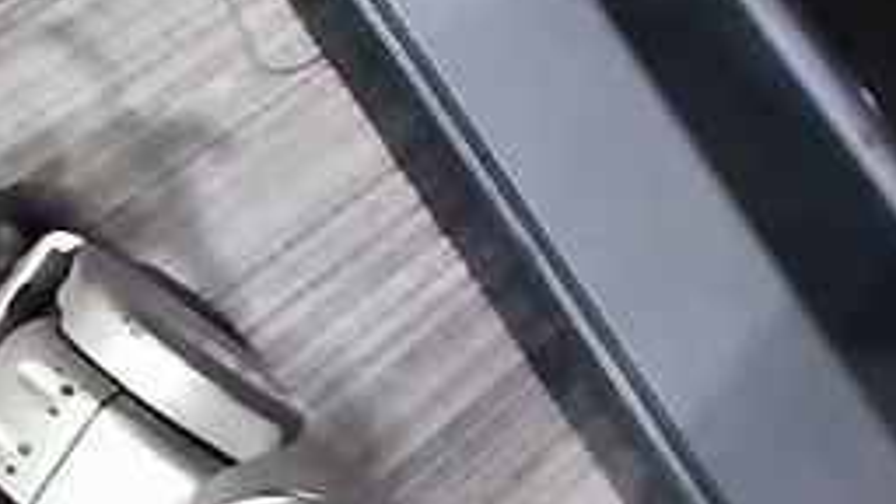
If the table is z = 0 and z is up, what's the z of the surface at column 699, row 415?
Its height is 0.000 m.
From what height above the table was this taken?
It's 0.485 m up.
